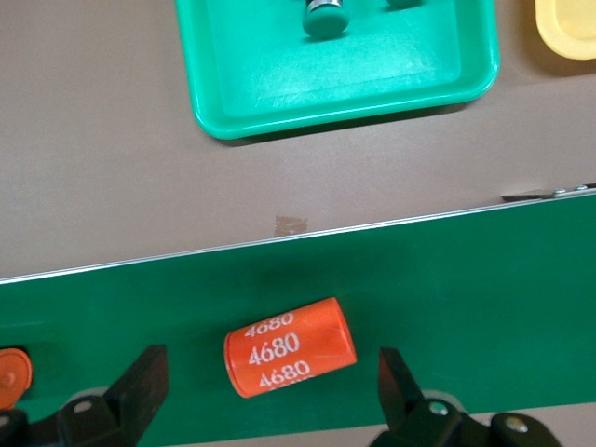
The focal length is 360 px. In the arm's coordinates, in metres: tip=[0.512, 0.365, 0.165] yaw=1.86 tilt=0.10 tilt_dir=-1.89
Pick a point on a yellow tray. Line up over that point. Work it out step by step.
Yellow tray: pixel (565, 22)
Where the gripper would land: (296, 298)
Offset right in the image ≈ 0.222 m
Offset up in the image ≈ 0.218 m
Image right, in the arm's axes = (cos(yaw), sin(yaw)) = (cos(1.86), sin(1.86)) = (-0.285, 0.958)
Image up, in the arm's axes = (-sin(yaw), cos(yaw)) = (-0.958, -0.285)
Move = offset right × image right + offset up × image up = 0.222 × (-0.285, 0.958) + 0.218 × (-0.958, -0.285) = (-0.272, 0.151) m
Goal = tip + move = (0.512, 0.365) + (-0.272, 0.151) = (0.240, 0.516) m
Length of the move = √((-0.272)² + 0.151²) = 0.311 m
Lined up to begin with (within 0.02 m)? 0.311 ≥ 0.02, so no
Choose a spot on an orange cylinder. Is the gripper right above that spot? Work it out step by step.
Orange cylinder: pixel (303, 344)
Where the gripper would land: (296, 298)
Offset right in the image ≈ 0.007 m
Offset up in the image ≈ -0.019 m
Image right, in the arm's axes = (cos(yaw), sin(yaw)) = (cos(1.86), sin(1.86)) = (-0.285, 0.958)
Image up, in the arm's axes = (-sin(yaw), cos(yaw)) = (-0.958, -0.285)
Move = offset right × image right + offset up × image up = 0.007 × (-0.285, 0.958) + (-0.019) × (-0.958, -0.285) = (0.016, 0.012) m
Goal = tip + move = (0.512, 0.365) + (0.016, 0.012) = (0.528, 0.377) m
Length of the move = √(0.016² + 0.012²) = 0.02000 m
Lined up (within 0.02 m)? 0.02000 ≥ 0.02, so no
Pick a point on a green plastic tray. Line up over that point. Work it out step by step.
Green plastic tray: pixel (262, 78)
Where the gripper would land: (296, 298)
Offset right in the image ≈ -0.035 m
Offset up in the image ≈ 0.181 m
Image right, in the arm's axes = (cos(yaw), sin(yaw)) = (cos(1.86), sin(1.86)) = (-0.285, 0.958)
Image up, in the arm's axes = (-sin(yaw), cos(yaw)) = (-0.958, -0.285)
Move = offset right × image right + offset up × image up = -0.035 × (-0.285, 0.958) + 0.181 × (-0.958, -0.285) = (-0.163, -0.085) m
Goal = tip + move = (0.512, 0.365) + (-0.163, -0.085) = (0.349, 0.280) m
Length of the move = √((-0.163)² + (-0.085)²) = 0.184 m
Lined up to begin with (within 0.02 m)? 0.184 ≥ 0.02, so no
